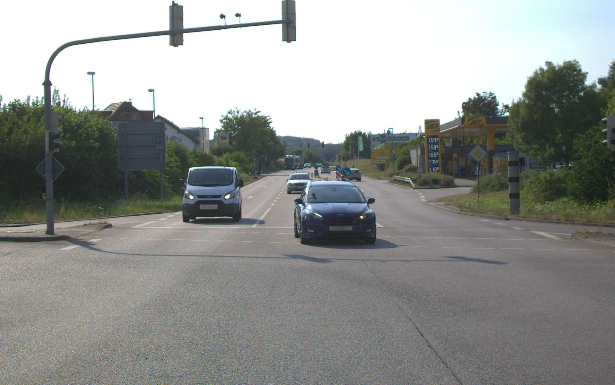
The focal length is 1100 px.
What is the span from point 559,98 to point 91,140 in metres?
29.9

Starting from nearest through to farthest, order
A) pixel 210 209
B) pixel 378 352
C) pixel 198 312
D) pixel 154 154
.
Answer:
pixel 378 352 → pixel 198 312 → pixel 210 209 → pixel 154 154

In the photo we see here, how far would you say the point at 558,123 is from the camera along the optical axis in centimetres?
6758

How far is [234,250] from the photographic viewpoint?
23360 millimetres

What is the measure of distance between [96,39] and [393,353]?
22.5 meters

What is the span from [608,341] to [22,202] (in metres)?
42.2

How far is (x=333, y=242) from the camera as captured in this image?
1042 inches

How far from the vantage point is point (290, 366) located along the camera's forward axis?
9.23m

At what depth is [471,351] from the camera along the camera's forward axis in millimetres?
9989

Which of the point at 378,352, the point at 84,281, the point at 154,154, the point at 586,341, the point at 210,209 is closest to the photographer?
the point at 378,352

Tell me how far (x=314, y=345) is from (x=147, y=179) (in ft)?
183

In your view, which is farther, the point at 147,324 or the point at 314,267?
the point at 314,267

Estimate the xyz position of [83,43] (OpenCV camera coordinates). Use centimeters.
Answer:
(-622, -403, 3070)

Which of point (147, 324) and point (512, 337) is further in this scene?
point (147, 324)

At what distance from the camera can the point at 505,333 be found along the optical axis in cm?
1122

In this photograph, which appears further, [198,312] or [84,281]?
[84,281]

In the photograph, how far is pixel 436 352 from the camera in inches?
387

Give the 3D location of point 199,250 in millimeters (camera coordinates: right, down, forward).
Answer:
(-2278, 1306, 23516)

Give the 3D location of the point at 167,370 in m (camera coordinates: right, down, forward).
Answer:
(-1.13, 1.47, 8.95)

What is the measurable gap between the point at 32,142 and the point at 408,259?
32.8 metres

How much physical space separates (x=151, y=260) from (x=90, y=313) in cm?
805

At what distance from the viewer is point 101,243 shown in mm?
26237

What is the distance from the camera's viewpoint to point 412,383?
27.6 feet
